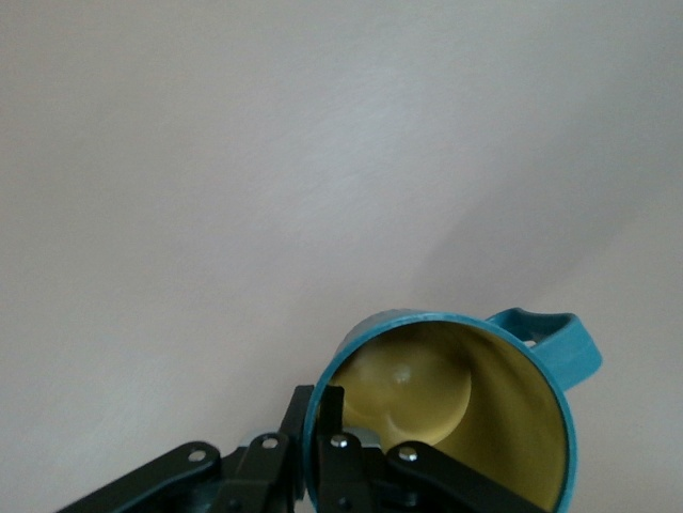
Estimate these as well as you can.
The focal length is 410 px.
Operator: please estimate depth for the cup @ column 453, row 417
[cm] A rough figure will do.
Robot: The depth is 20 centimeters.
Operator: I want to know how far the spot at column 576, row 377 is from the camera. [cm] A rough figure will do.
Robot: The depth is 15 centimeters.
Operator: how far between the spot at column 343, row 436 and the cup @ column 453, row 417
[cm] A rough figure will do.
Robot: About 10 centimeters, straight-line.
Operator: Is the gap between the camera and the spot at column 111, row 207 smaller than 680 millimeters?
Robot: Yes
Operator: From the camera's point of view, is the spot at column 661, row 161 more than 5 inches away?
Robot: Yes
